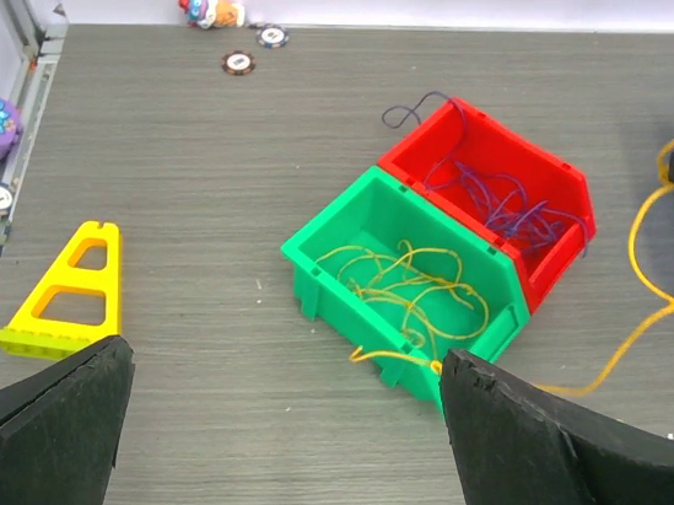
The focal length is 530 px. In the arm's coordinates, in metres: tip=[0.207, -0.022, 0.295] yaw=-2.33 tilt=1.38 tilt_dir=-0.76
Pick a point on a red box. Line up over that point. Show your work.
Red box: at (492, 150)
Spot straight below the gripper: (283, 502)
Offset right in the image ≈ 0.192 m
Offset up in the image ≈ 0.303 m
Image right, in the arm's axes = (cos(yaw), sin(yaw)) = (cos(-2.33), sin(-2.33)) = (-0.688, -0.725)
Image up, in the arm's axes = (-sin(yaw), cos(yaw)) = (0.725, -0.688)
Move = offset right × image right + offset up × image up = 0.192 × (-0.688, -0.725) + 0.303 × (0.725, -0.688) = (0.088, -0.348) m
Target = tip + move = (0.207, -0.022) + (0.088, -0.348) = (0.295, -0.370) m
Distance to move = √(0.088² + (-0.348)²) = 0.359 m
Already lined up (within 0.02 m)? 0.359 ≥ 0.02, so no
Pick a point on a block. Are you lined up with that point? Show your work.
Block: at (33, 337)
Spot straight below the gripper: (283, 502)
Offset right in the image ≈ -0.205 m
Offset up in the image ≈ 0.120 m
Image right, in the arm's axes = (cos(yaw), sin(yaw)) = (cos(-2.33), sin(-2.33)) = (-0.688, -0.725)
Image up, in the arm's axes = (-sin(yaw), cos(yaw)) = (0.725, -0.688)
Move = offset right × image right + offset up × image up = -0.205 × (-0.688, -0.725) + 0.120 × (0.725, -0.688) = (0.228, 0.066) m
Target = tip + move = (0.207, -0.022) + (0.228, 0.066) = (0.435, 0.044) m
Distance to move = √(0.228² + 0.066²) = 0.237 m
Lined up (within 0.02 m)? 0.237 ≥ 0.02, so no
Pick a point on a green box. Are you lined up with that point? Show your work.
Green box: at (381, 214)
Spot straight below the gripper: (283, 502)
Offset right in the image ≈ 0.084 m
Offset up in the image ≈ 0.238 m
Image right, in the arm's axes = (cos(yaw), sin(yaw)) = (cos(-2.33), sin(-2.33)) = (-0.688, -0.725)
Image up, in the arm's axes = (-sin(yaw), cos(yaw)) = (0.725, -0.688)
Move = offset right × image right + offset up × image up = 0.084 × (-0.688, -0.725) + 0.238 × (0.725, -0.688) = (0.115, -0.225) m
Target = tip + move = (0.207, -0.022) + (0.115, -0.225) = (0.322, -0.247) m
Distance to move = √(0.115² + (-0.225)²) = 0.253 m
Lined up (within 0.02 m)? 0.253 ≥ 0.02, so no
